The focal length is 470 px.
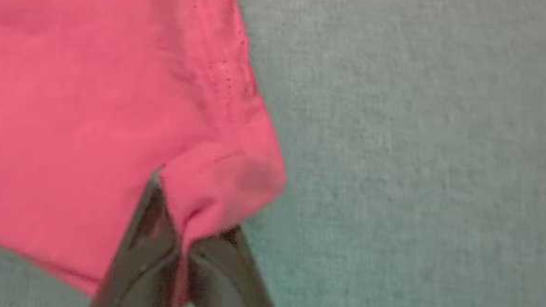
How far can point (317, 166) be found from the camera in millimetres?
167

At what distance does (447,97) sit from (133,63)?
11.7cm

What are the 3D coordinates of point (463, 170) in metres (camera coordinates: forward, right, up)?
(0.182, 0.066, -0.006)

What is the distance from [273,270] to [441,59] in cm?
10.5

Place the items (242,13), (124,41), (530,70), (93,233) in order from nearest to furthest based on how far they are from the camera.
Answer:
(93,233), (124,41), (242,13), (530,70)

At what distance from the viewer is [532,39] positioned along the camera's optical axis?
0.21 m

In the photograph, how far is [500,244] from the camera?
0.588 feet

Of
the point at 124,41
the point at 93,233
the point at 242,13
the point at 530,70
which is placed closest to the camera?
the point at 93,233

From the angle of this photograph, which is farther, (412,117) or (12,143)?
(412,117)

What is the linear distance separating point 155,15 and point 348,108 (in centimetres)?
7.7

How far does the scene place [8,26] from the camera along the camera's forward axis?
14.5 centimetres

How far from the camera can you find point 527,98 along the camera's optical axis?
0.653 feet

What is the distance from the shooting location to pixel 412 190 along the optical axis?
0.17 m

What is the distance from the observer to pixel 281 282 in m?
0.15

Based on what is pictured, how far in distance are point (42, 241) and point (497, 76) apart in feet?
0.58

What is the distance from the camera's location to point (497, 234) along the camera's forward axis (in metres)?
0.18

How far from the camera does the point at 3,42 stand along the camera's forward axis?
0.472ft

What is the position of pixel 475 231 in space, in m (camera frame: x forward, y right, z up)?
(0.177, 0.068, -0.027)

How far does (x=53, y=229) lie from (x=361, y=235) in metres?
0.10

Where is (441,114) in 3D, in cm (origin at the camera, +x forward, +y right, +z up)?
(18.6, 6.0, 1.5)

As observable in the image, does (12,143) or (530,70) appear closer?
(12,143)

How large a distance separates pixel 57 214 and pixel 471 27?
173 millimetres

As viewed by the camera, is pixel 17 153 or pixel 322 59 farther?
pixel 322 59
